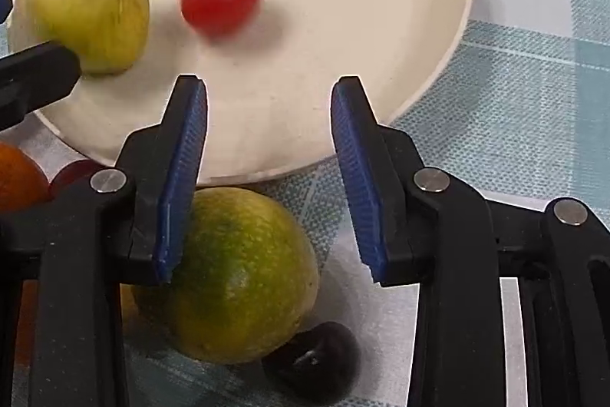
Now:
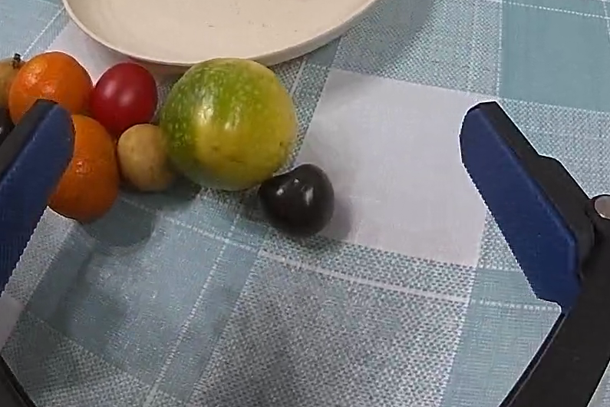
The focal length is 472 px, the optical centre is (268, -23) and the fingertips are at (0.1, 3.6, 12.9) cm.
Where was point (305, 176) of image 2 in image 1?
[326, 341]
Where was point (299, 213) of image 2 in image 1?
[317, 388]
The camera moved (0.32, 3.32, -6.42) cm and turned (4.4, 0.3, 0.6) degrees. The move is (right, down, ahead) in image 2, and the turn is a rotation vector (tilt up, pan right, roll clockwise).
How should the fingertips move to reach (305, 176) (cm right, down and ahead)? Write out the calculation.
Same point in image 1: (326, 341)
Lens distortion: too large to triangulate
Estimated depth ≈ 14.7 cm
Right of the camera ≈ 1.2 cm
Down from the camera ≈ 6.6 cm
From the fingertips = (right, down, depth) − fingertips = (1.2, 6.6, 14.7) − (0.1, 3.6, 12.9) = (1.1, 3.0, 1.8) cm
Is that point where the fingertips would close? no
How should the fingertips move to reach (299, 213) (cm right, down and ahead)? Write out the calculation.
Same point in image 1: (317, 388)
Lens distortion: too large to triangulate
Estimated depth ≈ 14.0 cm
Right of the camera ≈ 1.0 cm
Down from the camera ≈ 7.7 cm
From the fingertips = (right, down, depth) − fingertips = (1.0, 7.7, 14.0) − (0.1, 3.6, 12.9) = (0.9, 4.1, 1.1) cm
Is that point where the fingertips would close? no
